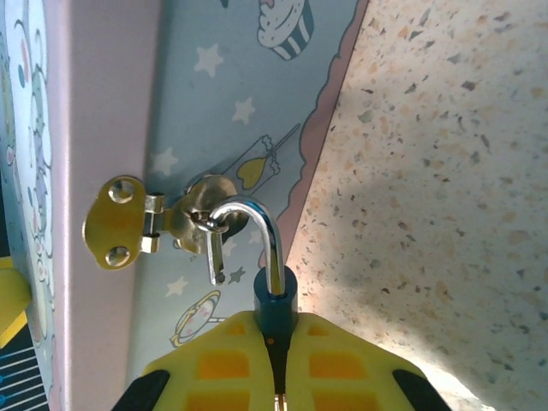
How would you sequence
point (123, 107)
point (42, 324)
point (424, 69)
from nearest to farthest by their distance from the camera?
1. point (123, 107)
2. point (424, 69)
3. point (42, 324)

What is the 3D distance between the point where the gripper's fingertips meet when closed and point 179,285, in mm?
32

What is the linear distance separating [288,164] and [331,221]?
0.079ft

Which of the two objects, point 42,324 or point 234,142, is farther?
point 42,324

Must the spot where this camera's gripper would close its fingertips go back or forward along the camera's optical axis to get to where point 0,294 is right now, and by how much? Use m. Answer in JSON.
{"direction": "forward", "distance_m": 0.028}

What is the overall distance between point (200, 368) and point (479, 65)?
8.8cm

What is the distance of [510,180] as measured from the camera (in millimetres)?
72

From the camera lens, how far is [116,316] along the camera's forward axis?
87mm

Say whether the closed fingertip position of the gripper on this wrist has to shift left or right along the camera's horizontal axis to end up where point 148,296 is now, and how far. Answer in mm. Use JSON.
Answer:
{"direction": "left", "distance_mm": 36}

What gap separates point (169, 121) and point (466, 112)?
6.7 centimetres

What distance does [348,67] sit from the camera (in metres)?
0.10

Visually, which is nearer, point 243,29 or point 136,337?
point 243,29

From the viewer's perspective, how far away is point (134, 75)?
0.202ft

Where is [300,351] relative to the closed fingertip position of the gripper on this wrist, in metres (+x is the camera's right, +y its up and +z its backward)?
(0.004, 0.005, 0.023)

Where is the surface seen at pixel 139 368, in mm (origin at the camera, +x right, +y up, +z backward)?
(-42, -50, -103)

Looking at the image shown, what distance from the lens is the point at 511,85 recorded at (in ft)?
0.23

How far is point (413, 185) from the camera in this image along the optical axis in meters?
0.09

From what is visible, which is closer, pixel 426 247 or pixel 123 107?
pixel 123 107

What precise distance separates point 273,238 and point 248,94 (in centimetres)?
3.5

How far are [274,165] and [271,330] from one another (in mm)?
46

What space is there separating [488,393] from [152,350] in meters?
0.09

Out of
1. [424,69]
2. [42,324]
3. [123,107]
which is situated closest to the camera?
[123,107]

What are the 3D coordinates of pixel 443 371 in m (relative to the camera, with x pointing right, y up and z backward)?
(0.044, -0.043, -0.088)

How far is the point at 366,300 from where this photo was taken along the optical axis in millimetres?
103

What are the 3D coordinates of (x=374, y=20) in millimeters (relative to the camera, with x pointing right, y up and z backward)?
(28, 52, -92)

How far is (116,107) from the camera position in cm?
6.2

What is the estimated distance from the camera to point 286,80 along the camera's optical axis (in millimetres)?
86
